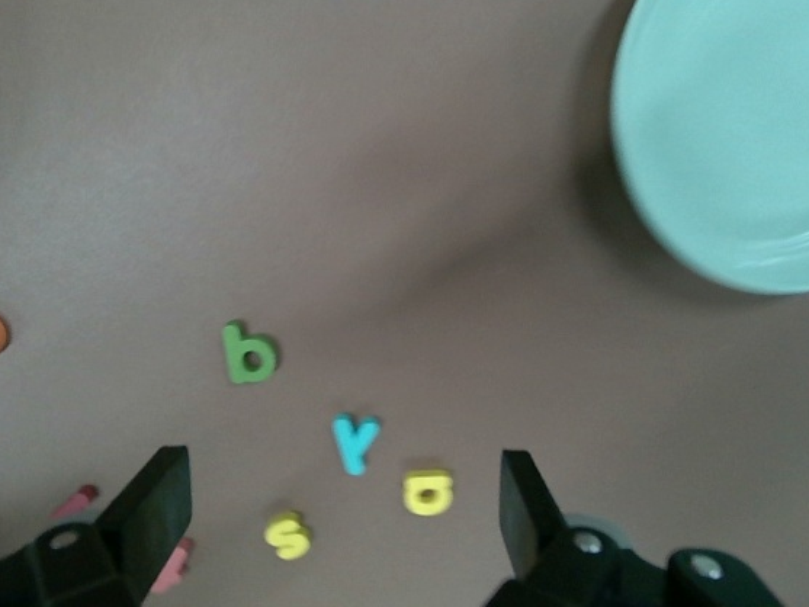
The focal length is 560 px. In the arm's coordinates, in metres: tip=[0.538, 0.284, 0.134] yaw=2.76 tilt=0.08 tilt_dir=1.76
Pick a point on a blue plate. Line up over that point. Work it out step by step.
Blue plate: pixel (729, 80)
Spot straight below the gripper: (352, 327)
Gap right in the image ≈ 0.190 m
Gap up in the image ≈ 0.123 m
Image right, in the arm's axes = (cos(yaw), sin(yaw)) = (cos(2.76), sin(2.76)) = (-0.928, 0.372)
Image up, in the arm's axes = (-sin(yaw), cos(yaw)) = (-0.372, -0.928)
Move = gap right × image right + gap up × image up = 0.190 × (-0.928, 0.372) + 0.123 × (-0.372, -0.928) = (-0.222, -0.043) m
Goal = tip + move = (0.538, 0.284) + (-0.222, -0.043) = (0.316, 0.241) m
Distance to move = √((-0.222)² + (-0.043)²) = 0.226 m
Lined up before the move (within 0.02 m)? 0.226 ≥ 0.02, so no
